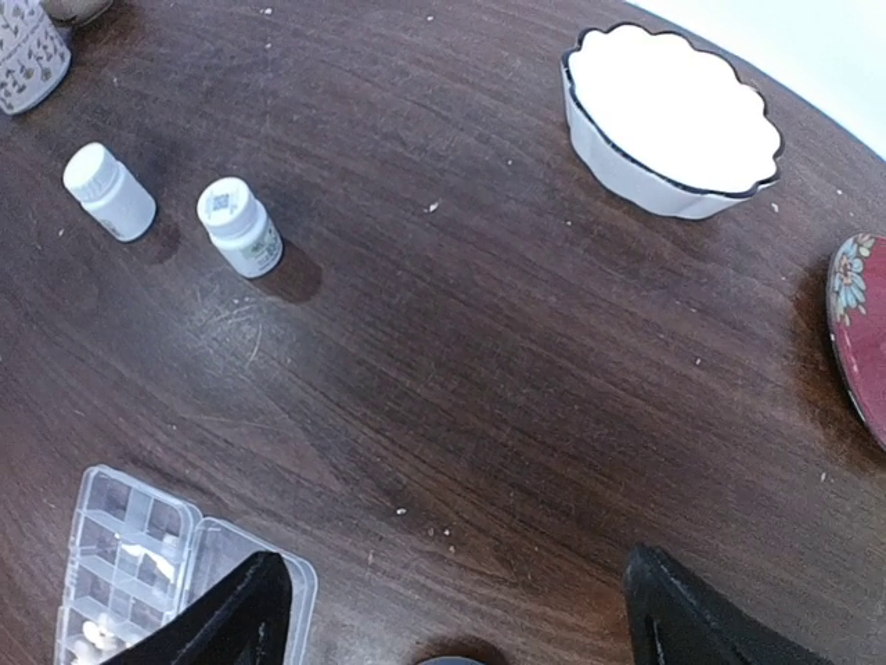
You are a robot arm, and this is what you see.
Vertically, in the tool's frame, how far is it from the tool tip's line to the small white bottle at (241, 229)? [cm] Leave out the unit. Count up as positive.
Answer:
5.1
What horizontal-and-vertical displacement aligns the gripper with the floral plate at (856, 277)? [cm] Leave out the unit. Count left and up as positive.
Answer:
-26.6, 2.7
Give the up/down error between the gripper's forward axis and the scalloped white bowl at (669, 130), measured in the wrist camera view. [cm] Leave out the unit. Positive means up.
Answer:
9.8
How far must the end effector move forward until its tips are level with the floral plate? [cm] Leave out the unit.
Answer:
16.1
Do I correct left or right to get aligned with the scalloped white bowl?
Answer:
right
Along the line the hand is pointing, how far ahead of the fingertips does the scalloped white bowl lie? [cm] Leave out the unit.
Answer:
22.1
